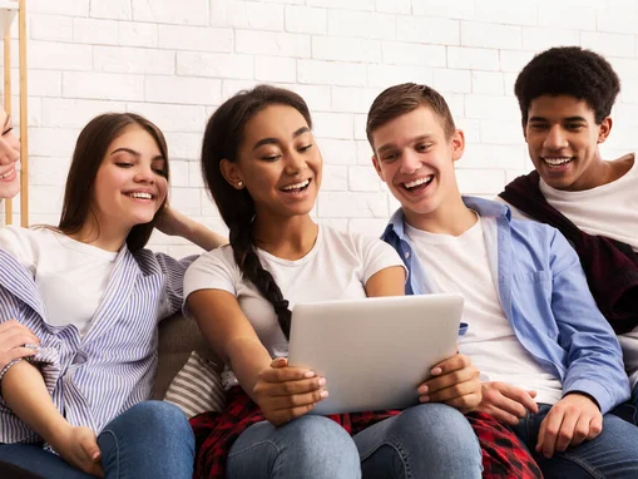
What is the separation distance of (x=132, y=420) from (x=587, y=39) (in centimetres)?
303

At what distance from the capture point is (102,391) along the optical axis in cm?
170

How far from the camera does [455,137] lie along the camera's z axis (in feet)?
6.92

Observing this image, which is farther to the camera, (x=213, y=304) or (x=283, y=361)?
(x=213, y=304)

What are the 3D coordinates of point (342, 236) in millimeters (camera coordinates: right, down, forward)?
(50, -7, 1914)

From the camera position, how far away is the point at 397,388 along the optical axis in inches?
59.7

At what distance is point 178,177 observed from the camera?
3302mm

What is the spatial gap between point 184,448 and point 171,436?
0.04 meters

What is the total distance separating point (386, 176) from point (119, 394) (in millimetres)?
739

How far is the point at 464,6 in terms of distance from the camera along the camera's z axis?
3725 mm

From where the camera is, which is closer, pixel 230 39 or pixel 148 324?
pixel 148 324

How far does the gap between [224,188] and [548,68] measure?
847 mm

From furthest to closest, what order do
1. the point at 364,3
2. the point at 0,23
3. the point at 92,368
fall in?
the point at 364,3, the point at 0,23, the point at 92,368

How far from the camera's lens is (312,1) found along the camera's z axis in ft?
11.5

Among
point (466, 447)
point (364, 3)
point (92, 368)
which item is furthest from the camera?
point (364, 3)

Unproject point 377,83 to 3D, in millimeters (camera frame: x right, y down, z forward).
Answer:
(228, -605, 3569)

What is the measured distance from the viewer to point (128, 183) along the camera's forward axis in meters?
1.88

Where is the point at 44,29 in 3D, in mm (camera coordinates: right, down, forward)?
(-952, -728, 3174)

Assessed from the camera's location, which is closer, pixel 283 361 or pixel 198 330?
pixel 283 361

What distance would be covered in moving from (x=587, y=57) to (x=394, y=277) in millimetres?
835

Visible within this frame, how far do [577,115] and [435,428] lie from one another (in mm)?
1058

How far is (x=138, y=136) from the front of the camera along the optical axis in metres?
1.92

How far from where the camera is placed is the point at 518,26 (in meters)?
3.81
